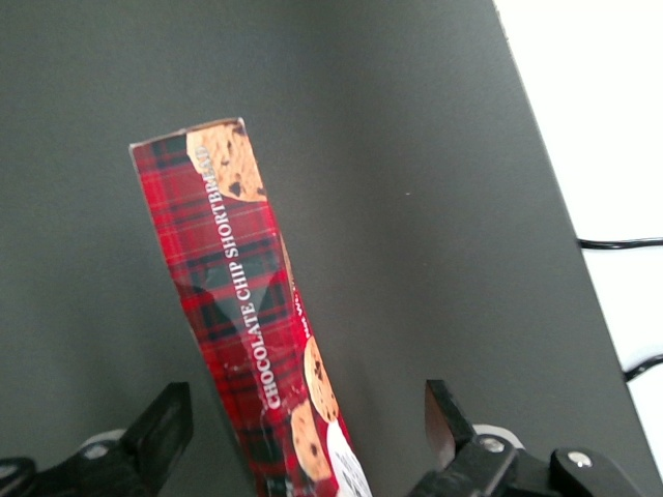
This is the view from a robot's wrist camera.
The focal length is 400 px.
closer one? the tartan box at pixel <243, 311> / the spot at pixel <324, 349>

The tartan box at pixel <243, 311>, I think.

Is the spot at pixel <49, 347> further away from the camera than the spot at pixel <250, 325>? Answer yes or no.

Yes

Okay, how far behind the spot at pixel <270, 471> does the spot at pixel <24, 261> sit?

7.9 cm, approximately.

What's the range from the camera to the spot at pixel <172, 320>?

It's about 21.8 cm away.

What's the camera's distance to the spot at pixel <508, 282>?

23.8 cm, roughly.

